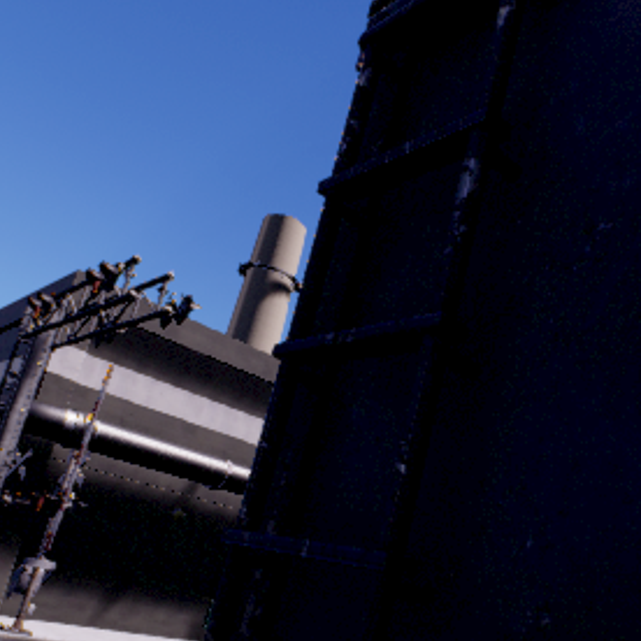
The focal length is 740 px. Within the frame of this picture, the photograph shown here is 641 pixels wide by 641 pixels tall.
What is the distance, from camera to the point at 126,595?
25226mm

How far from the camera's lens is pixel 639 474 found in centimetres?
123

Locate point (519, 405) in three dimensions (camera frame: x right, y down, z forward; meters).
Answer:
(0.43, 0.19, 1.53)

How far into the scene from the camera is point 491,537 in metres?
1.44

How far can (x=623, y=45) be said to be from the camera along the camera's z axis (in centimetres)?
174

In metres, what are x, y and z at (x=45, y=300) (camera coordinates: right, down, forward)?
(-6.60, -0.27, 19.88)

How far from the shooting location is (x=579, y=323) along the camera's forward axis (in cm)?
149

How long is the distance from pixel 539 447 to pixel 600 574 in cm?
30

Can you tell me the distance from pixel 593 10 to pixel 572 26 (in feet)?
0.20

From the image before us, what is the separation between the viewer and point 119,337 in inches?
1046

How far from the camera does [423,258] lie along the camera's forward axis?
80.0 inches

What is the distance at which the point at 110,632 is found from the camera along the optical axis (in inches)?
948

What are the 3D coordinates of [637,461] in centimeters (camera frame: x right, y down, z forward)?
(57, 25, 125)

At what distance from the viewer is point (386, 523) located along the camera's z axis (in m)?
1.45
